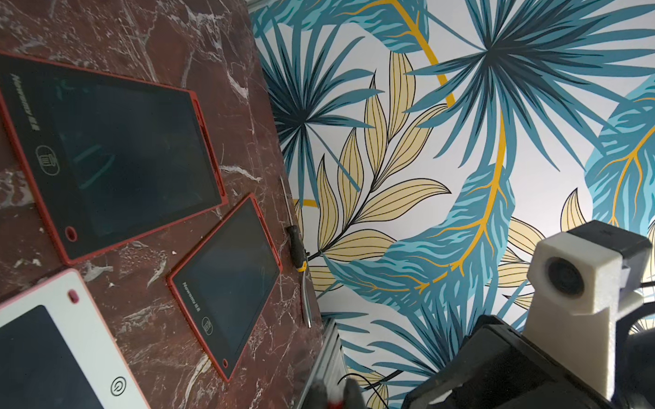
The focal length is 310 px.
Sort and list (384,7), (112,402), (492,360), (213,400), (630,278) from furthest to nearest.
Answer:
(384,7)
(213,400)
(112,402)
(492,360)
(630,278)

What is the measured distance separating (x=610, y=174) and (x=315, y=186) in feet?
1.967

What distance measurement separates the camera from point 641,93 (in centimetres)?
56.7

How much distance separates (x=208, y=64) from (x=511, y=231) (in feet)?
2.136

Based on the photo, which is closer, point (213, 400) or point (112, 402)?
point (112, 402)

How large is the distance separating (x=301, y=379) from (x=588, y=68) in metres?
0.762

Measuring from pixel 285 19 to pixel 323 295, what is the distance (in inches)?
24.33

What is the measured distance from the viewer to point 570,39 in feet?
1.921

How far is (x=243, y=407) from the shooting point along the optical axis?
1.272ft

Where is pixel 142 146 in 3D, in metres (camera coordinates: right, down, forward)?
(-0.186, -0.054, 0.319)

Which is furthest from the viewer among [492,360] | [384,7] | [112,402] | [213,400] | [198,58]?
[384,7]

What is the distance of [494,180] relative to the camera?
0.650m

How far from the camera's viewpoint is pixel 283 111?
0.741 meters

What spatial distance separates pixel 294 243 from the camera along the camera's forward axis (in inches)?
24.27

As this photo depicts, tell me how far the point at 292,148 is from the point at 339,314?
0.409m

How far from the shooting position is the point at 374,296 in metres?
0.755

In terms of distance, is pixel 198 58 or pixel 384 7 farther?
pixel 384 7

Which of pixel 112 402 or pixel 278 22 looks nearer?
pixel 112 402

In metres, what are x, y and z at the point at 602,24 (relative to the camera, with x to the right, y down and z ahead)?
(0.507, -0.308, 0.570)

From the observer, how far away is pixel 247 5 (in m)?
0.699

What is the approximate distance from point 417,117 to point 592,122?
1.072ft

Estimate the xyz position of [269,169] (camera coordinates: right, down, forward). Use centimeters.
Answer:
(-11.1, -6.2, 60.6)

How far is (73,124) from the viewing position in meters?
0.256
